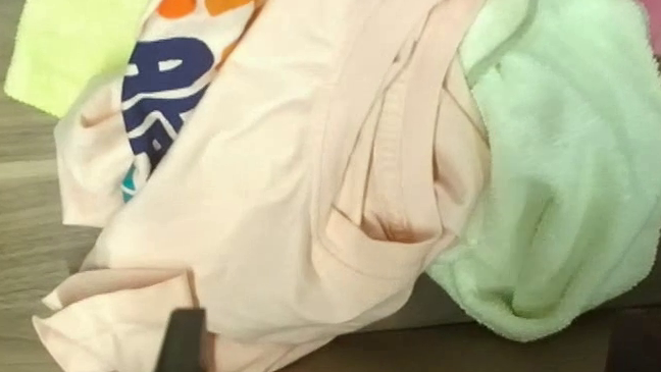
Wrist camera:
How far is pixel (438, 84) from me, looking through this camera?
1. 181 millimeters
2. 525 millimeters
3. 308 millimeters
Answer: 3
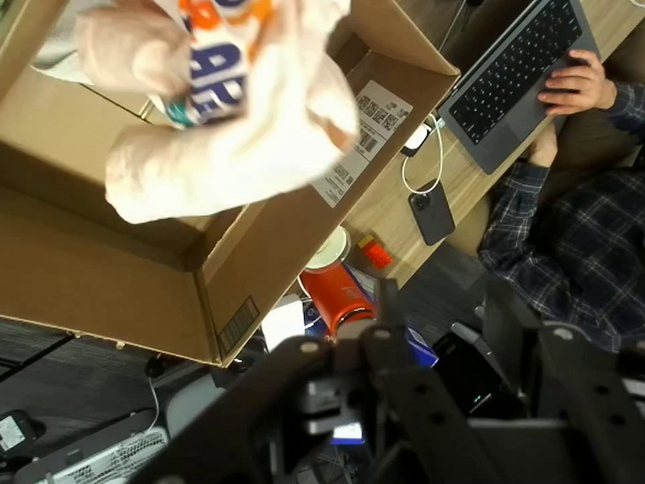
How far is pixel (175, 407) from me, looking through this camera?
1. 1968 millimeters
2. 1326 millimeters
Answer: 2
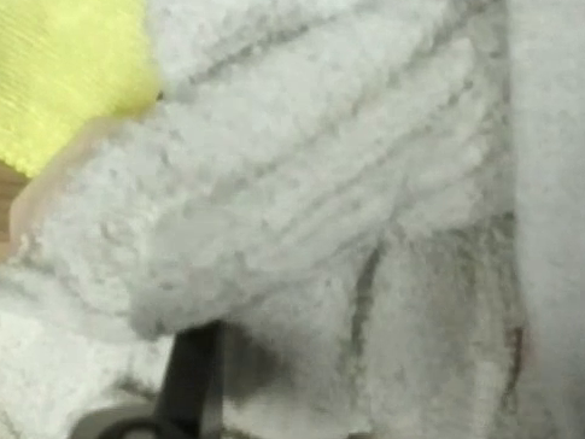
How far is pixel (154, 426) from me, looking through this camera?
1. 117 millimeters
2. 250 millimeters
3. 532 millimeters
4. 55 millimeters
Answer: 1
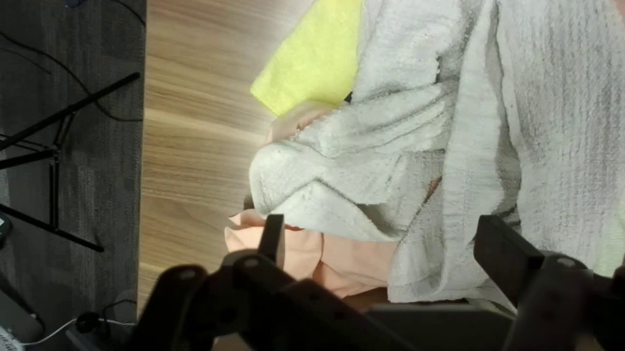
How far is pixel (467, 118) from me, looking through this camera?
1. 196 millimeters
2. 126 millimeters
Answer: 1
